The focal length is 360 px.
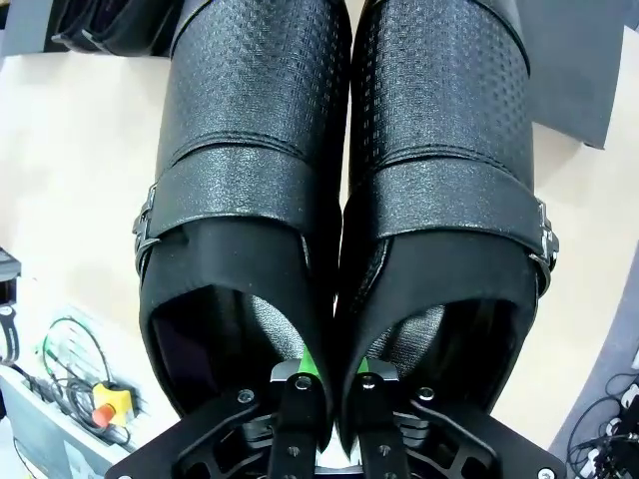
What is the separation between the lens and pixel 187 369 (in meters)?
0.13

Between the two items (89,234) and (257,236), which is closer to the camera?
(257,236)

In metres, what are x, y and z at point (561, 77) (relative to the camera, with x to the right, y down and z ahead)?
(0.217, -0.153, 0.249)

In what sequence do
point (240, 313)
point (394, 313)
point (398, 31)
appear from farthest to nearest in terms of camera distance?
point (240, 313)
point (398, 31)
point (394, 313)

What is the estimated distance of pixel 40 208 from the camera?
50.1 centimetres

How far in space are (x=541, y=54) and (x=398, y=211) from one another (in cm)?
27.9

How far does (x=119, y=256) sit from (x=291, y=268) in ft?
1.48

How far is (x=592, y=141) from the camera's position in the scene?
0.845ft

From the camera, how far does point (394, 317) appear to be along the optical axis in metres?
0.10

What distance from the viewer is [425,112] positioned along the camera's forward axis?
111 millimetres

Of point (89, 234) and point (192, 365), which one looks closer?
point (192, 365)

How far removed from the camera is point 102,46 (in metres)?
0.28

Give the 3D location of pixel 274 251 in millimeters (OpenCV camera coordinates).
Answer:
(-13, 2, 104)

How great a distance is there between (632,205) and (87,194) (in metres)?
0.74

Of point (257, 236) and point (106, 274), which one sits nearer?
point (257, 236)

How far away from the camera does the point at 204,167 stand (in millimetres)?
109

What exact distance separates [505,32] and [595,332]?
0.38 meters

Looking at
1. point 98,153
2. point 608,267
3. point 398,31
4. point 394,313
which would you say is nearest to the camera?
point 394,313

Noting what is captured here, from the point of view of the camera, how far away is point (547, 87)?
0.26 m

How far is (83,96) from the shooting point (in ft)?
1.52

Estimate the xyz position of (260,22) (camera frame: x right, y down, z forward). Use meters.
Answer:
(-0.022, -0.084, 0.116)

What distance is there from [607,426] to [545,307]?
4.057 ft

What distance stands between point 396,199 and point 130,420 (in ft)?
2.50
